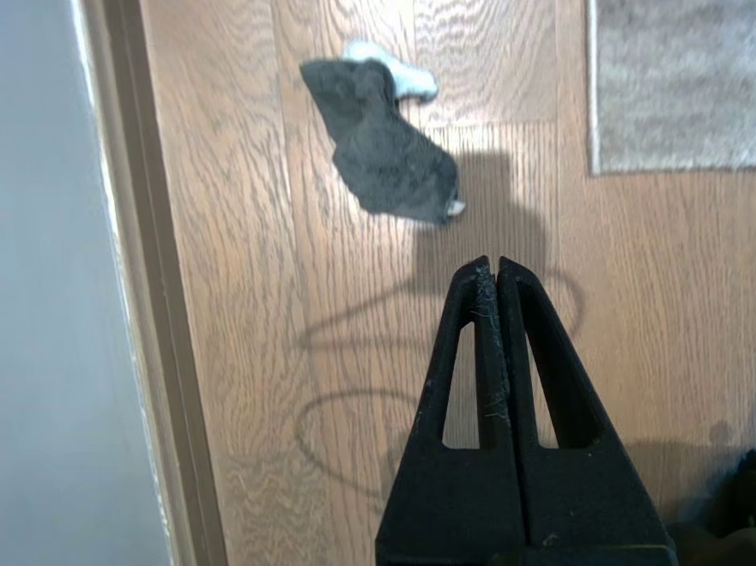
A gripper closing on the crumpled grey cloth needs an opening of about 6.9 centimetres.
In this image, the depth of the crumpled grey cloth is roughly 45.0 centimetres.
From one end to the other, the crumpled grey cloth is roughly 17.1 centimetres.
